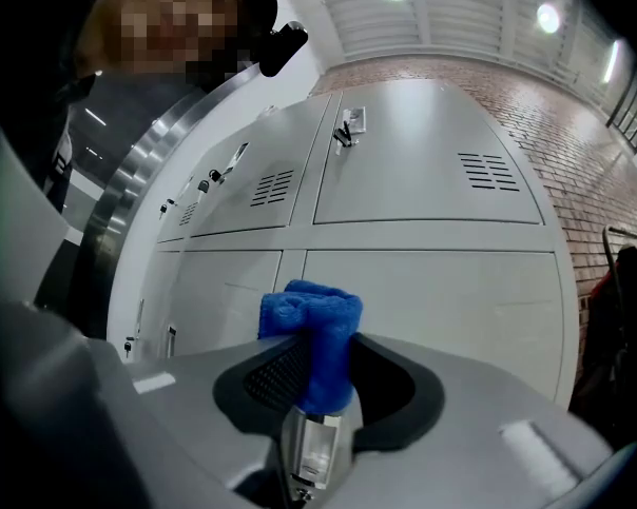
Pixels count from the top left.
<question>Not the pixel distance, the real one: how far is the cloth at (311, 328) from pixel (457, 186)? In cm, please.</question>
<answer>19.3 cm</answer>
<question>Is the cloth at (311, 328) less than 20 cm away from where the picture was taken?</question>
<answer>yes</answer>
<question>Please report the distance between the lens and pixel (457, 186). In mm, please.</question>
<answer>124 mm</answer>
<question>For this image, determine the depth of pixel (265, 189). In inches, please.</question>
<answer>9.3 in</answer>
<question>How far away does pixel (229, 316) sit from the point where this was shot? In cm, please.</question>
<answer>17.2 cm</answer>
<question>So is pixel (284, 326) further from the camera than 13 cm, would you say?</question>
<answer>no</answer>
